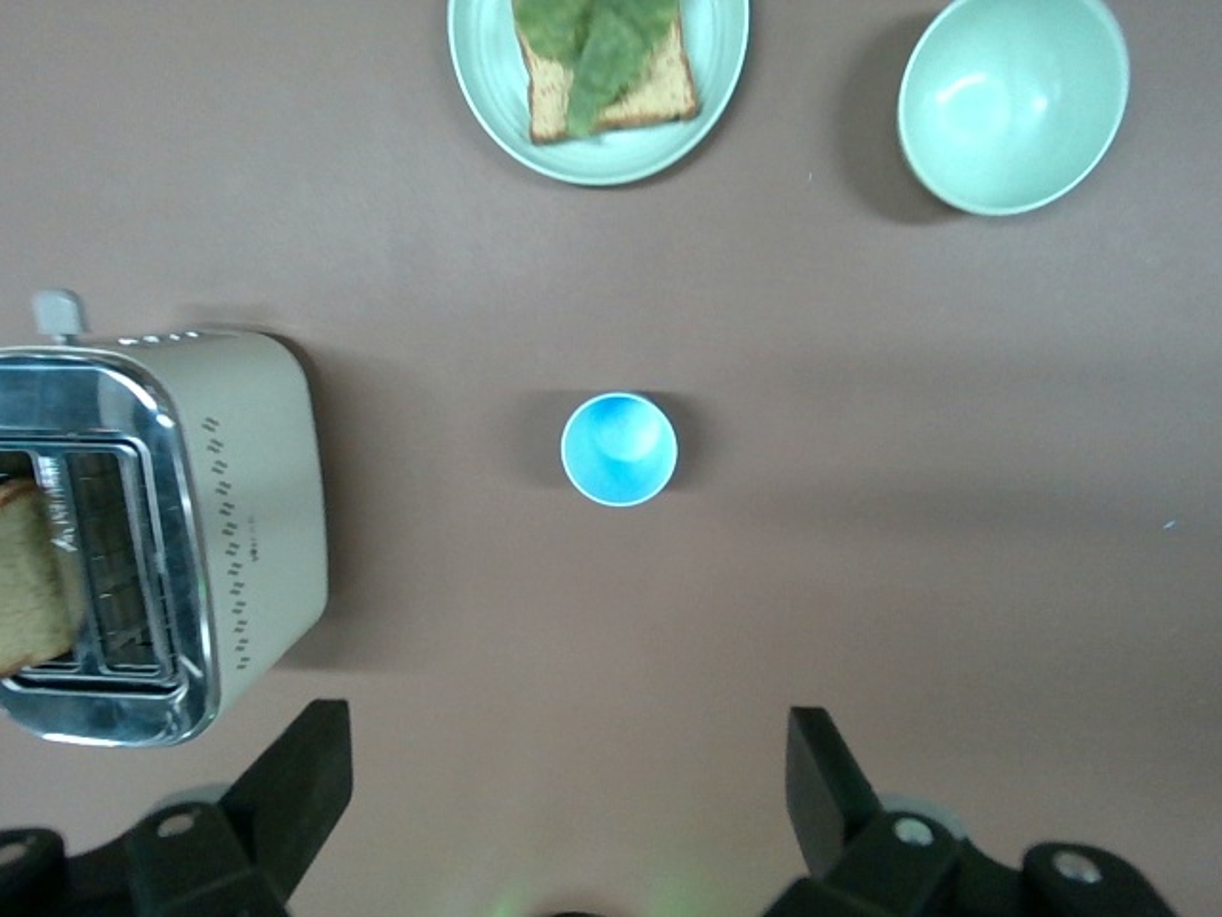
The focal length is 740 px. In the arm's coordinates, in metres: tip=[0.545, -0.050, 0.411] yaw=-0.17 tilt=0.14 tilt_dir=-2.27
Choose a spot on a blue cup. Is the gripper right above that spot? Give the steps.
Blue cup: pixel (617, 440)
Going straight down, the gripper lands at: (641, 436)
Offset right in the picture ≈ -0.019 m
Offset up in the picture ≈ -0.004 m
Picture right, in the arm's axes = (cos(yaw), sin(yaw)) = (cos(-0.17), sin(-0.17)) = (0.986, -0.169)
Picture up, in the arm's axes = (-sin(yaw), cos(yaw)) = (0.169, 0.986)
Move = offset right × picture right + offset up × picture up = -0.019 × (0.986, -0.169) + (-0.004) × (0.169, 0.986) = (-0.019, -0.001) m
Target = tip + move = (0.545, -0.050) + (-0.019, -0.001) = (0.526, -0.051) m
Distance to move = √((-0.019)² + (-0.001)²) = 0.019 m
Lined up (within 0.02 m)? 0.019 < 0.02, so yes
